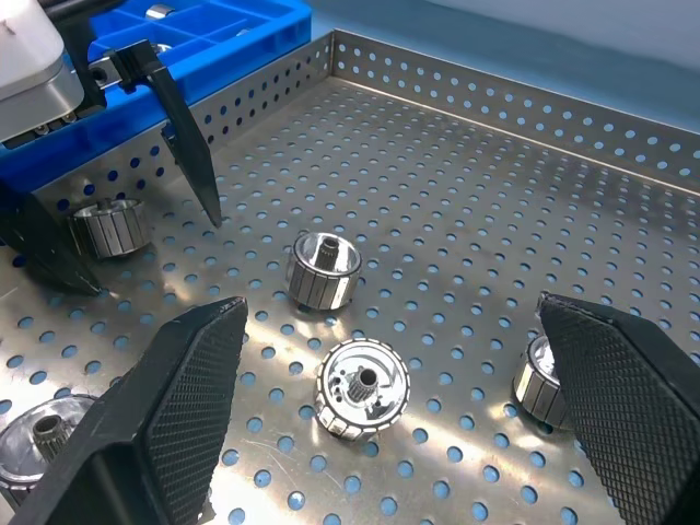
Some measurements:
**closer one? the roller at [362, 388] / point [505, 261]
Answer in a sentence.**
It looks like the roller at [362, 388] is nearer.

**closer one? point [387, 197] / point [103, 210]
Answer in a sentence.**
It looks like point [103, 210] is nearer.

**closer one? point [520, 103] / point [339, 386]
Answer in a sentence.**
It looks like point [339, 386] is nearer.

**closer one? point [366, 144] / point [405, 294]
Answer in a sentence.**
It looks like point [405, 294] is nearer.

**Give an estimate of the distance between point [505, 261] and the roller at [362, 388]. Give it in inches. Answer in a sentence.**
It comes to 5.9 inches.

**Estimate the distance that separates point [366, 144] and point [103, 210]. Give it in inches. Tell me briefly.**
Best guess: 8.1 inches.

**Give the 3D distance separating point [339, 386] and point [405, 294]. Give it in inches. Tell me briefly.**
Somewhere around 3.5 inches.

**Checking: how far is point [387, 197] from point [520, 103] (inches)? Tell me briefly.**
Estimated: 6.4 inches.

